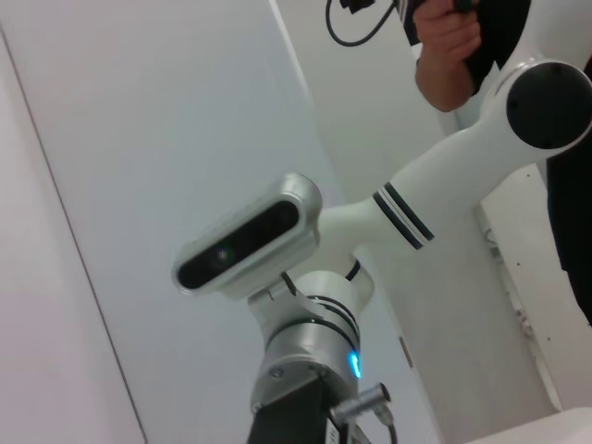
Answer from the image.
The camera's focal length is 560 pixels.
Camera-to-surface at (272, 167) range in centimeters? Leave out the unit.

79

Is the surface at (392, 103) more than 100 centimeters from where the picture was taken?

yes

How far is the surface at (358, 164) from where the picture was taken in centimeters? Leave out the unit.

187

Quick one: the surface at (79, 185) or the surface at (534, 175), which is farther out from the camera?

surface at (534, 175)

